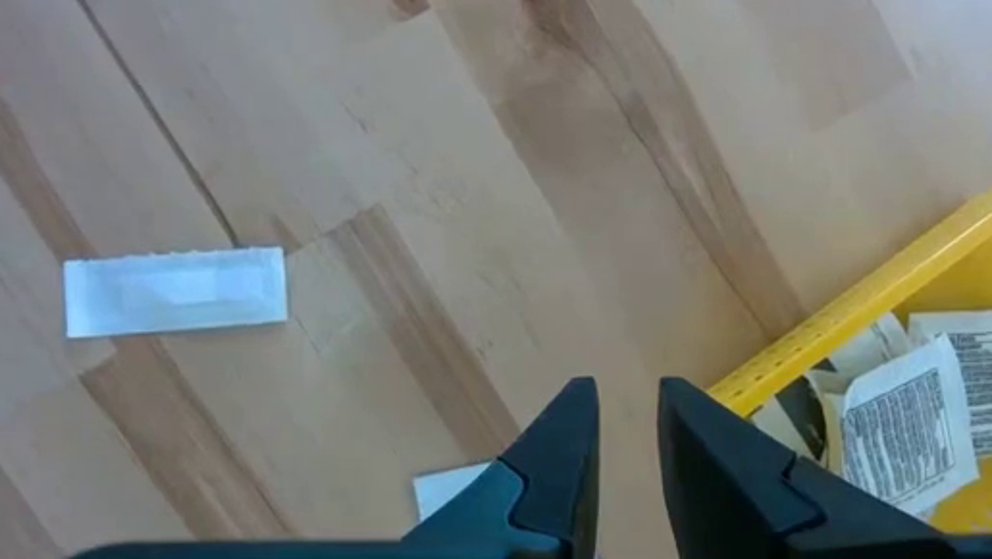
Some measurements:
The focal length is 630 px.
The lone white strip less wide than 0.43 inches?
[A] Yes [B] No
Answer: B
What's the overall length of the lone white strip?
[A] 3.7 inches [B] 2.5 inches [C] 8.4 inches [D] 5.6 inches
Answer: B
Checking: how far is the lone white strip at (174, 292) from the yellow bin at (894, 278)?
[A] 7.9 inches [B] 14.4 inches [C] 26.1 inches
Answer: A
